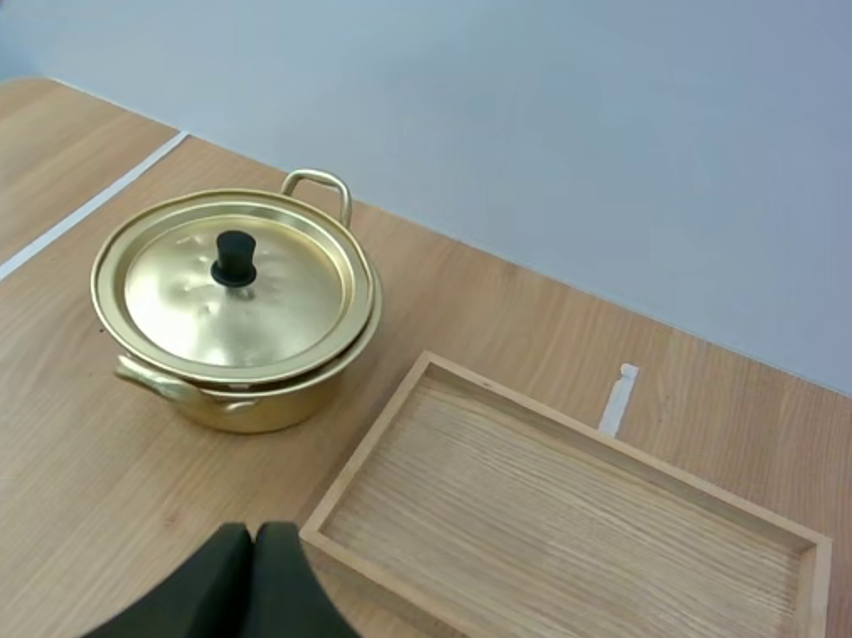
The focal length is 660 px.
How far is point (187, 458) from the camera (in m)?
0.405
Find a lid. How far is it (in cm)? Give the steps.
Location: (231, 285)
Opposite edges: (93, 287), (371, 287)
Size in the image = 371 - 93 = 278 px
Physical size: about 16.6 cm
Distance from the camera = focal length * physical size / size in the image = 660 * 16.6 / 278 = 39.4 cm
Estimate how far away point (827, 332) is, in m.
0.440
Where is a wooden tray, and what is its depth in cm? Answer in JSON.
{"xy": [635, 595], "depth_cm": 35.6}
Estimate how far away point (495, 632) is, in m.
0.340
